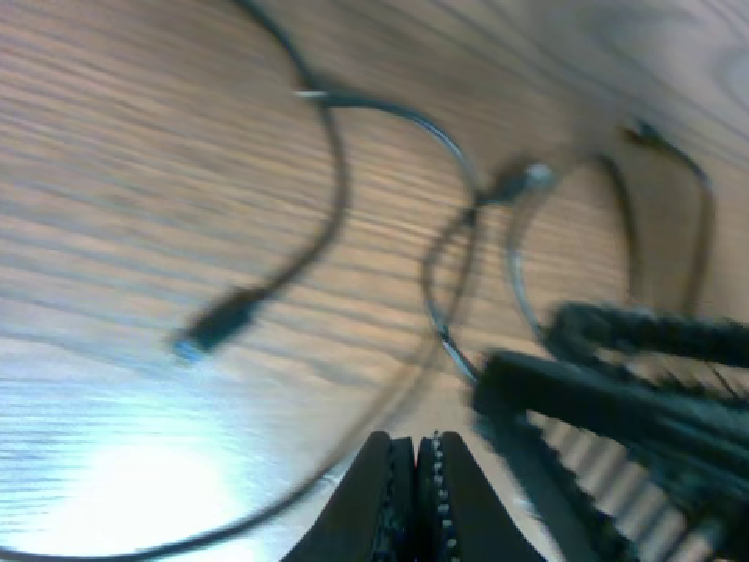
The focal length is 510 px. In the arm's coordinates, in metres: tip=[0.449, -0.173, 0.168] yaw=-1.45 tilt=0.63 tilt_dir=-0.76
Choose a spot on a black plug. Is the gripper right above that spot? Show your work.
Black plug: at (223, 319)
Spot straight below the gripper: (239, 326)
Gap right in the image ≈ -0.007 m
Gap up in the image ≈ 0.005 m
Image right, in the arm's axes = (cos(yaw), sin(yaw)) = (cos(-1.45), sin(-1.45)) = (0.121, -0.993)
Image up, in the arm's axes = (-sin(yaw), cos(yaw)) = (0.993, 0.121)
Move = gap right × image right + gap up × image up = -0.007 × (0.121, -0.993) + 0.005 × (0.993, 0.121) = (0.004, 0.008) m
New position = tip + move = (0.449, -0.173) + (0.004, 0.008) = (0.453, -0.165) m
Length of the move = √(0.004² + 0.008²) = 0.009 m
Lined up (within 0.02 m)? 0.009 < 0.02, so yes
